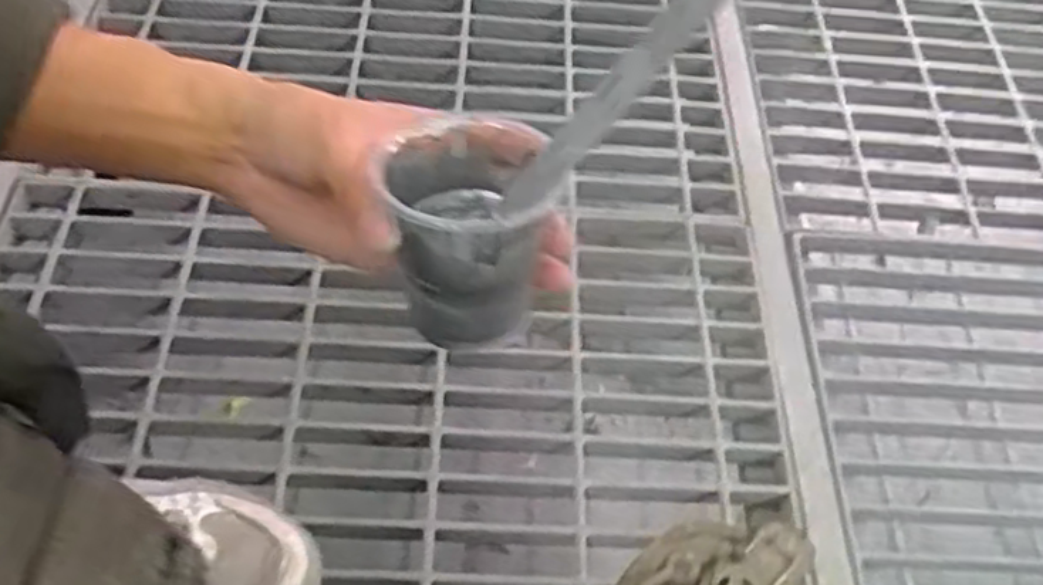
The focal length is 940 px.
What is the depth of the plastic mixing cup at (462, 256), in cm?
38.7
